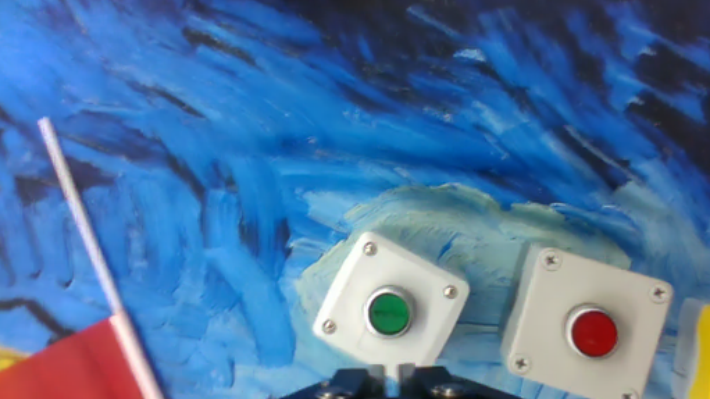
The small green button near [388, 307] is approximately 2 centimetres in width.
The Euclidean distance from the small green button near [388, 307] to the red button near [595, 331] measures 11 centimetres.
